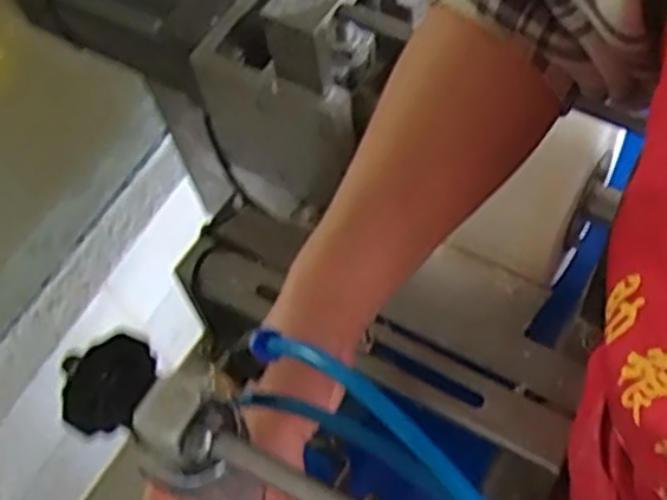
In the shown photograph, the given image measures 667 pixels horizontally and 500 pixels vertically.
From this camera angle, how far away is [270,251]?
0.602 m

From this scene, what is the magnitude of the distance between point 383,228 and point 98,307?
2.937 ft

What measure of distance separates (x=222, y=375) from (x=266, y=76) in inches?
13.00

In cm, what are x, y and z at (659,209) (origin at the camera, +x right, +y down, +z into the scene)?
(12.1, -1.5, 29.0)

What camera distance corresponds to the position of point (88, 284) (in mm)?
1172

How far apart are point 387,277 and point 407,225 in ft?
0.087

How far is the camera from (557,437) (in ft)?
1.513

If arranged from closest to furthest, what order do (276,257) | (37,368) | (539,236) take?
(539,236) < (276,257) < (37,368)

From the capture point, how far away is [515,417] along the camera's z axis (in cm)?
46.9

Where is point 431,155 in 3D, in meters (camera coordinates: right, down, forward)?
(0.047, -0.044, 0.380)

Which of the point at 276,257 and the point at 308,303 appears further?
the point at 276,257

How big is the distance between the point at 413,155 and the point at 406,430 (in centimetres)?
17.5

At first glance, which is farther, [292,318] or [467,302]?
[467,302]

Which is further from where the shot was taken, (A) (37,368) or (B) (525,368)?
(A) (37,368)

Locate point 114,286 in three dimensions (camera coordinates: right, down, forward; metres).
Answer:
(-0.318, 0.056, 1.188)

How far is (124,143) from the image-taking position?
4.055 ft

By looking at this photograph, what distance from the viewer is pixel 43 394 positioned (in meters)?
1.111

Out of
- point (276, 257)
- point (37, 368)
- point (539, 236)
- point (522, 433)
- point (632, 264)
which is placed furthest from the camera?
point (37, 368)

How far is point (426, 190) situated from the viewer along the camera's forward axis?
380 millimetres

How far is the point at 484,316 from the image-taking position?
0.533 meters

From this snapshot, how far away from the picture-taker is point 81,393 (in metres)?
0.260

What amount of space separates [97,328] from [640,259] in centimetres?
100.1

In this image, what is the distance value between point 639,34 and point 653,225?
0.082m
